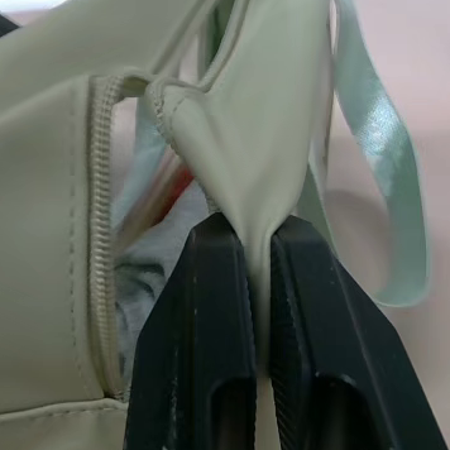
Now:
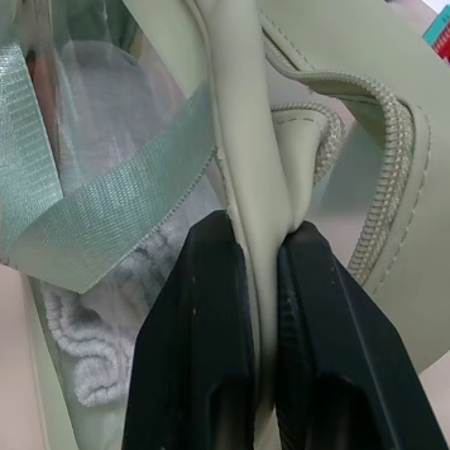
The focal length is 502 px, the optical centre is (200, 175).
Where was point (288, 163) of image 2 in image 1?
moved
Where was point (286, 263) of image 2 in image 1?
on the gripper
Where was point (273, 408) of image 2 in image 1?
on the gripper
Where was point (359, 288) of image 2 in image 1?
on the gripper
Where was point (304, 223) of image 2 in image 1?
on the gripper
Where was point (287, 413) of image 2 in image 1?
on the gripper
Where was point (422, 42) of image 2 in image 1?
out of view
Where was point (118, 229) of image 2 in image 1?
out of view
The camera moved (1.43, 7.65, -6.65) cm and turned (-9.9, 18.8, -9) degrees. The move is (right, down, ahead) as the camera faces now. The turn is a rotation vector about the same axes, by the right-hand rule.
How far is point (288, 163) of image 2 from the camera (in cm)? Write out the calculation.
Same point in image 1: it moved, so can't triangulate
Estimated depth ≈ 8.9 cm
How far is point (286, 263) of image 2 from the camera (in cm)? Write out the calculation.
Same point in image 1: it moves with the camera, so can't triangulate
Estimated depth ≈ 7.4 cm
